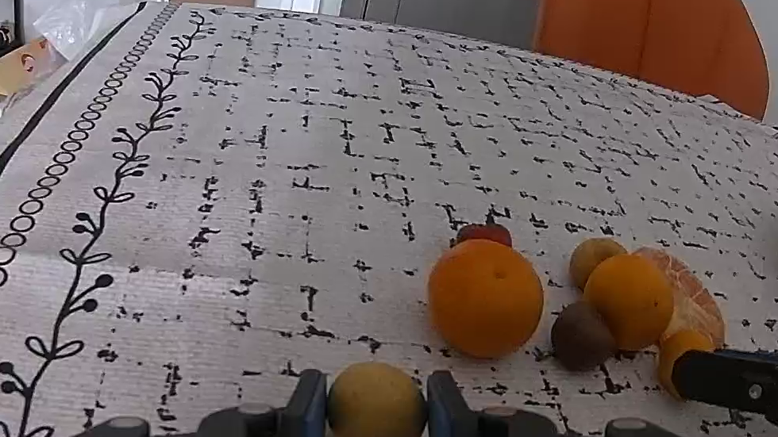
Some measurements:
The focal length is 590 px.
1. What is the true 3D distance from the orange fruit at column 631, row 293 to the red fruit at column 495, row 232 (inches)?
2.4 in
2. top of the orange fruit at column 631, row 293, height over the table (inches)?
1.3 in
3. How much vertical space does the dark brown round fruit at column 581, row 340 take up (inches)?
0.7 in
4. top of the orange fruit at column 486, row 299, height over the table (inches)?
1.3 in
